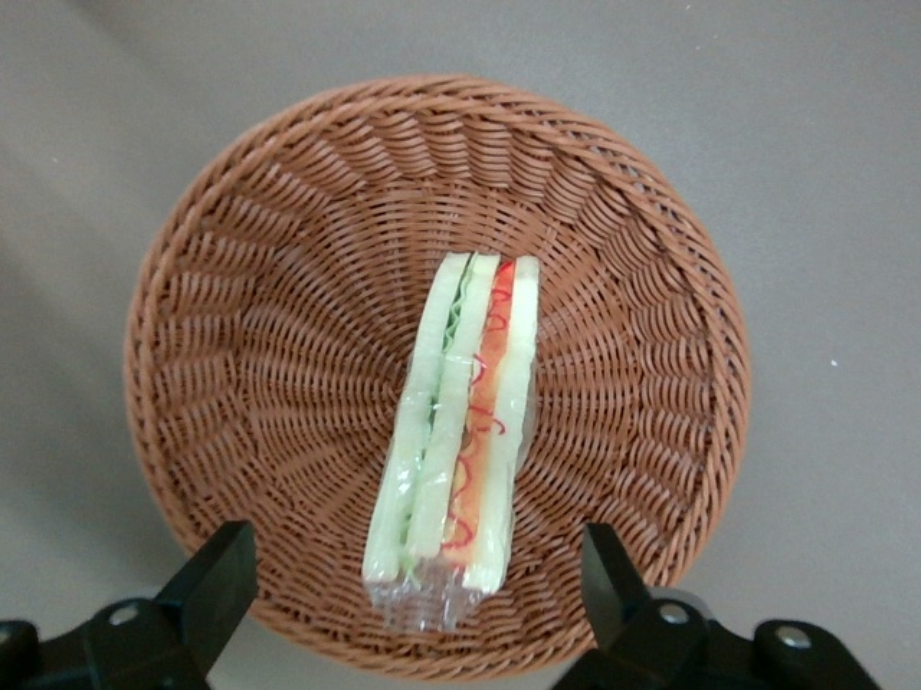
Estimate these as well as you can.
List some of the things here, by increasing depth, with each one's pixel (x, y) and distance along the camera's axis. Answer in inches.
wrapped sandwich: [438, 544]; 7.7 in
brown wicker basket: [275, 309]; 11.8 in

